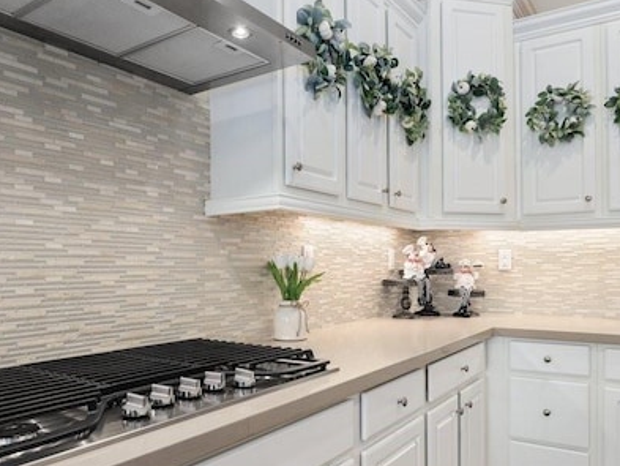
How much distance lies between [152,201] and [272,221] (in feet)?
1.94

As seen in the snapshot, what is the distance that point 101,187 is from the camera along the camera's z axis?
5.15 ft

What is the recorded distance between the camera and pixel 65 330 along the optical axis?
1452 millimetres

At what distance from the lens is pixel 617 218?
8.38ft

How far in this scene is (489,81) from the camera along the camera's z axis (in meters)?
2.71

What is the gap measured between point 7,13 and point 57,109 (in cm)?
26

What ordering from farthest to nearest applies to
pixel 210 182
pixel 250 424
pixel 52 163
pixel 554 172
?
1. pixel 554 172
2. pixel 210 182
3. pixel 52 163
4. pixel 250 424

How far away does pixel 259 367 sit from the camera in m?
1.40

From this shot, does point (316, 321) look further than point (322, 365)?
Yes

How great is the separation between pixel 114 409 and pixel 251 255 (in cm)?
108

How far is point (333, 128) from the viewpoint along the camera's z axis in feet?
6.60

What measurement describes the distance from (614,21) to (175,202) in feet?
7.56

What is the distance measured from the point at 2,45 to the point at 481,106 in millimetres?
2164

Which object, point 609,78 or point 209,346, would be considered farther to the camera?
point 609,78

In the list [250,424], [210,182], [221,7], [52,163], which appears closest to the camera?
[250,424]

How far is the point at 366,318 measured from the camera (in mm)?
2780

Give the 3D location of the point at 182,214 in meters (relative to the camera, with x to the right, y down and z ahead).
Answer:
(-0.43, -0.06, 1.81)

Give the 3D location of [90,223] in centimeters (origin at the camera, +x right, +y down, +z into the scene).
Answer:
(-63, -2, 153)

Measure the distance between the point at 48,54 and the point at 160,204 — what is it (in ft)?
1.71

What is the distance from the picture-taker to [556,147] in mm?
2732

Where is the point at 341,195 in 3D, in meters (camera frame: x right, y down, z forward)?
(0.12, -0.14, 2.04)

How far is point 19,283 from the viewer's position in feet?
4.44

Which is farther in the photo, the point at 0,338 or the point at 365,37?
the point at 365,37
